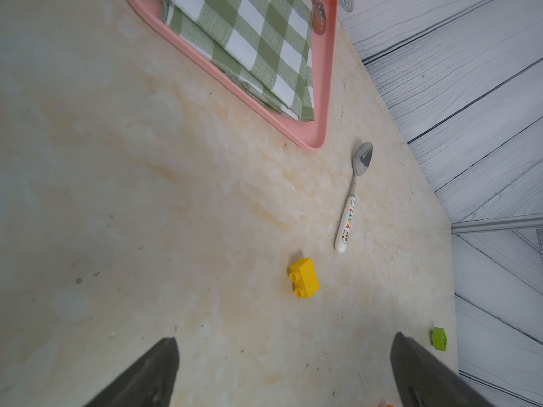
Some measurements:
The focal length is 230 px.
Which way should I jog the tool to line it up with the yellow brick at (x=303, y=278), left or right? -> Right!
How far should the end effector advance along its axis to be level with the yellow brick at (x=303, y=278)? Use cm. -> 10.8 centimetres or so.
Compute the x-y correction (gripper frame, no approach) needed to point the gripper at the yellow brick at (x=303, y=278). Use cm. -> Move 2.3 centimetres right and 6.1 centimetres down.
